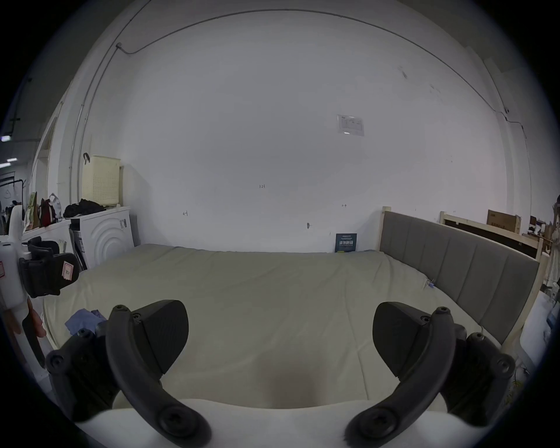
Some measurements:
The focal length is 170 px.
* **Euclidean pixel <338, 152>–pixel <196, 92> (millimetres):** 1302
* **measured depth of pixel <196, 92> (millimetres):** 1008
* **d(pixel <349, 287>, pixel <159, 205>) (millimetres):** 1547
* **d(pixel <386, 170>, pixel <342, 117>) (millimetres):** 553
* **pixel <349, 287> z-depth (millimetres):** 670
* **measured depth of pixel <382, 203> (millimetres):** 1174
